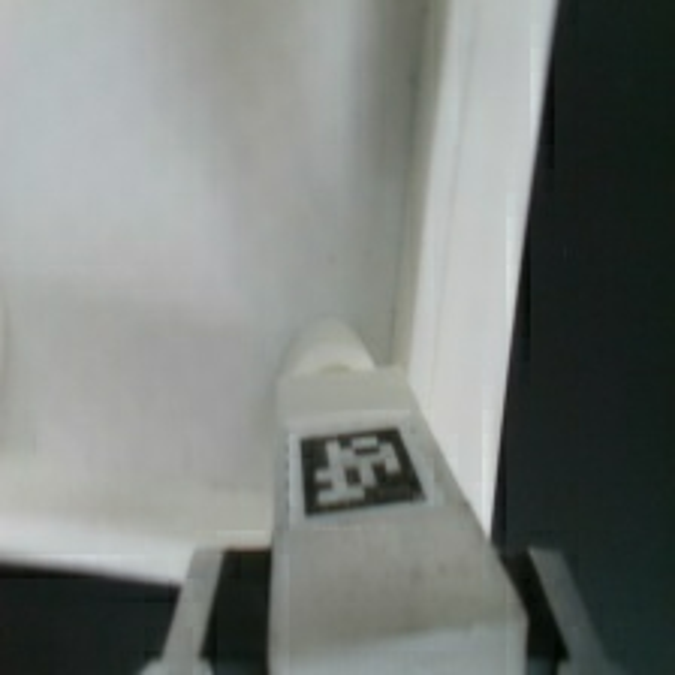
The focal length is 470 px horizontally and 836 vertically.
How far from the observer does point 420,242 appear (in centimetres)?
12.8

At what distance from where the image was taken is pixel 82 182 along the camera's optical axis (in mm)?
140

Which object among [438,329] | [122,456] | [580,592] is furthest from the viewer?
[580,592]

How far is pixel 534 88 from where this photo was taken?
12.3 centimetres

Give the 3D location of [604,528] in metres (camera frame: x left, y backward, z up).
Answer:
(-0.092, -0.168, -0.039)

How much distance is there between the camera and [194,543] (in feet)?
0.423

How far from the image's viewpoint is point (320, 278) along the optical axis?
0.149m

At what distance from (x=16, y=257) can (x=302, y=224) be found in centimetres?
8.4

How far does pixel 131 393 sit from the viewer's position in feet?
0.484

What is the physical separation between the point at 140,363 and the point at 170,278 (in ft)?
0.058

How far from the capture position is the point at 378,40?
0.143 metres

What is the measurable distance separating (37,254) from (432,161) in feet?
0.378

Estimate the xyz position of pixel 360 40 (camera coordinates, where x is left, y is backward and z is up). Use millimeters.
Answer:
(-5, -143, 49)

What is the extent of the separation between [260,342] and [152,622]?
0.065 meters

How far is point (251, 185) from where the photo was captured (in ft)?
0.474

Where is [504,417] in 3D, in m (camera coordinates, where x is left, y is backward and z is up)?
(-0.055, -0.161, -0.016)

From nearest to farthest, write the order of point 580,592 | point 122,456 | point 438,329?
1. point 438,329
2. point 122,456
3. point 580,592

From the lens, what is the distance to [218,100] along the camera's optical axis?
141mm

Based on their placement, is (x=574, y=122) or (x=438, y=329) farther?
(x=574, y=122)

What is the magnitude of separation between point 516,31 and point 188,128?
92mm

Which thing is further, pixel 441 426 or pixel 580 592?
pixel 580 592

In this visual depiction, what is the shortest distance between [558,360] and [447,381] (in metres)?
0.054

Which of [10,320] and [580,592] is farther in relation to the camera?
[580,592]
